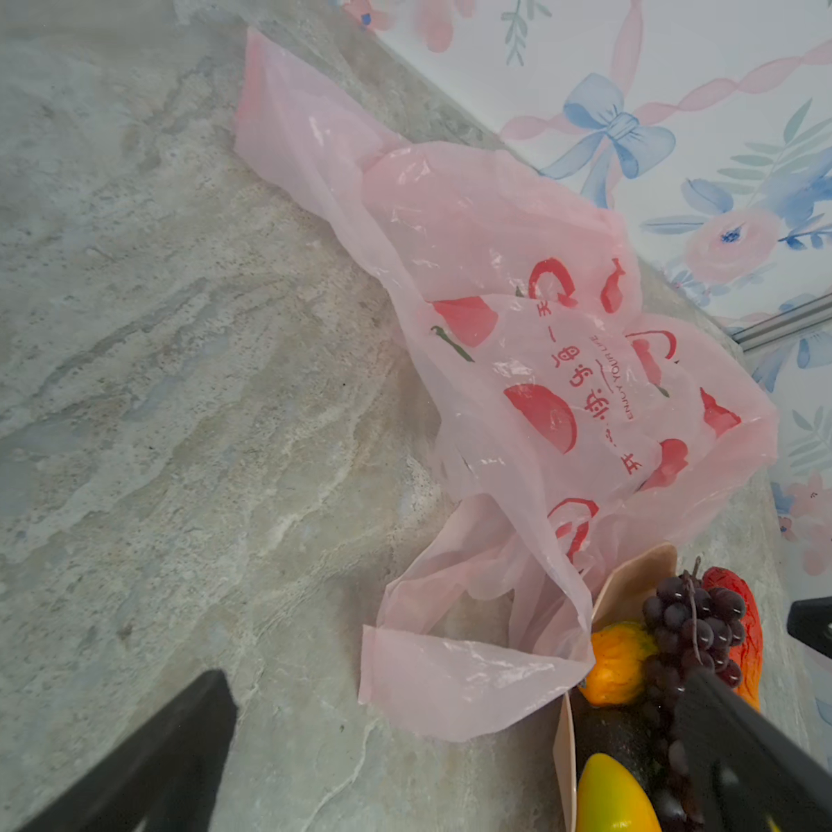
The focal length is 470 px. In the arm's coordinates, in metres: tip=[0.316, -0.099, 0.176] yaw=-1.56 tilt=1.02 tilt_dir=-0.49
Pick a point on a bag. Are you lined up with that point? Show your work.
Bag: pixel (608, 426)
Spot straight below the gripper: (231, 660)
Gap right in the image ≈ 0.198 m
Gap up in the image ≈ 0.131 m
Image right, in the arm's axes = (cos(yaw), sin(yaw)) = (cos(-1.56), sin(-1.56)) = (0.011, -1.000)
Image up, in the arm's axes = (-sin(yaw), cos(yaw)) = (1.000, 0.011)
Move = gap right * image right + gap up * image up = 0.198 * (0.011, -1.000) + 0.131 * (1.000, 0.011) = (0.133, -0.197) m
Goal = tip + move = (0.316, -0.099) + (0.133, -0.197) = (0.449, -0.296) m
Distance to move = sqrt(0.133^2 + (-0.197)^2) = 0.238 m
Lined up (within 0.02 m)? 0.238 >= 0.02, so no
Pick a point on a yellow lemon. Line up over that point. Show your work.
Yellow lemon: pixel (613, 801)
Spot straight below the gripper: (231, 660)
Gap right in the image ≈ 0.174 m
Gap up in the image ≈ -0.066 m
Image right, in the arm's axes = (cos(yaw), sin(yaw)) = (cos(-1.56), sin(-1.56)) = (0.011, -1.000)
Image up, in the arm's axes = (-sin(yaw), cos(yaw)) = (1.000, 0.011)
Move = gap right * image right + gap up * image up = 0.174 * (0.011, -1.000) + (-0.066) * (1.000, 0.011) = (-0.064, -0.175) m
Goal = tip + move = (0.316, -0.099) + (-0.064, -0.175) = (0.252, -0.274) m
Distance to move = sqrt((-0.064)^2 + (-0.175)^2) = 0.186 m
Already lined up (within 0.02 m)? 0.186 >= 0.02, so no
